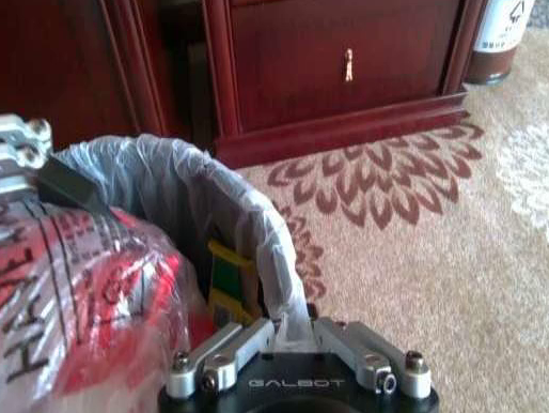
For the spot at pixel (334, 90) versus the green wrapper at (226, 280), closer to the camera is the green wrapper at (226, 280).
Of the translucent liner at (189, 183) and the spot at pixel (484, 246), nearest the camera position is the translucent liner at (189, 183).
The distance from the camera to the spot at pixel (188, 79) comes out to 1.00 meters.
